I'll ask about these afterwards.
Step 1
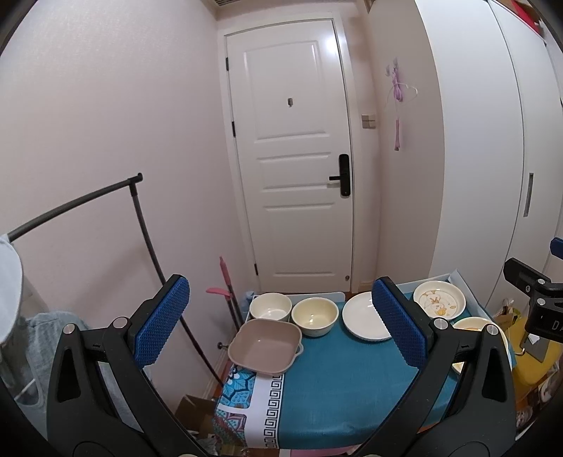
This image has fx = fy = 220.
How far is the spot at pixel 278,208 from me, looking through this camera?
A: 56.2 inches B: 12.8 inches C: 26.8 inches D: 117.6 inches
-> A
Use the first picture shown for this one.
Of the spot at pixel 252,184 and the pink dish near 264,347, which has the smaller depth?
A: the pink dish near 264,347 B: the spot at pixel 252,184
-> A
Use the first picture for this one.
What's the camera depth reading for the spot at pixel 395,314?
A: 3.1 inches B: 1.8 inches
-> A
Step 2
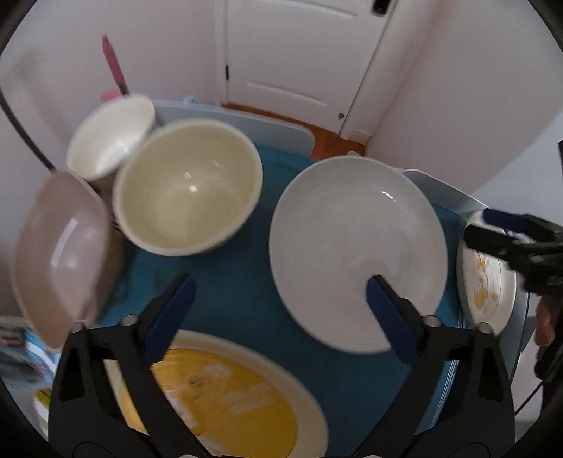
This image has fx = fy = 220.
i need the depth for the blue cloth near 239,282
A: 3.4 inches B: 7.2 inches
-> B
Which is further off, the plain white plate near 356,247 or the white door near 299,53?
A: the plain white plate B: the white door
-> B
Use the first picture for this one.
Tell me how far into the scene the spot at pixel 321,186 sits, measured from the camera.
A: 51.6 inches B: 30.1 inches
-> A
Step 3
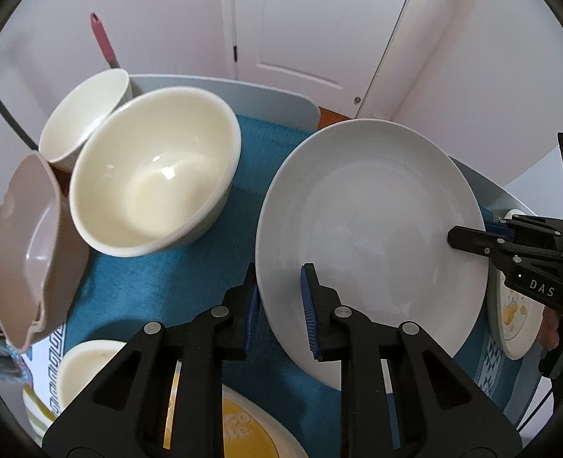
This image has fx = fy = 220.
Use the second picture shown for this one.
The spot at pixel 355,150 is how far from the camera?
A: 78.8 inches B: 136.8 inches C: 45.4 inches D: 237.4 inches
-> C
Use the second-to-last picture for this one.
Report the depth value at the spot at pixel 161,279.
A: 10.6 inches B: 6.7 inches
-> B
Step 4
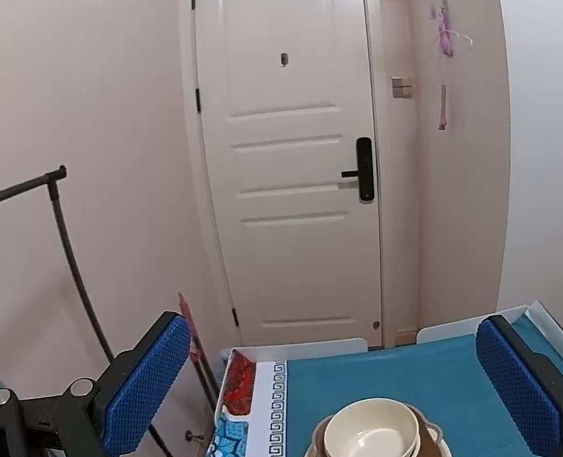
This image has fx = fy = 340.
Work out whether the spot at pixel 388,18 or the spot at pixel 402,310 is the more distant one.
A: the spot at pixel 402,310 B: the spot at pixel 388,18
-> A
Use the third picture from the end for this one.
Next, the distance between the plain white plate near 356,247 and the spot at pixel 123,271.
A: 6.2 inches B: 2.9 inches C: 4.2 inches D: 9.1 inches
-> D
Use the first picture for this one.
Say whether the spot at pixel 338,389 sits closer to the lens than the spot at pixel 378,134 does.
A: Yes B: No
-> A
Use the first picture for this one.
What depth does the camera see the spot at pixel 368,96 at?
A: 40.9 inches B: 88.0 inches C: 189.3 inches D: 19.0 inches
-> A
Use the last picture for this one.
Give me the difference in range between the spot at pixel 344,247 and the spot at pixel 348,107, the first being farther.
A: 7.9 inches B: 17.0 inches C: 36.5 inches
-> A
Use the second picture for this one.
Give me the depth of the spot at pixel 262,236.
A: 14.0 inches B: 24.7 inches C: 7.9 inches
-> C
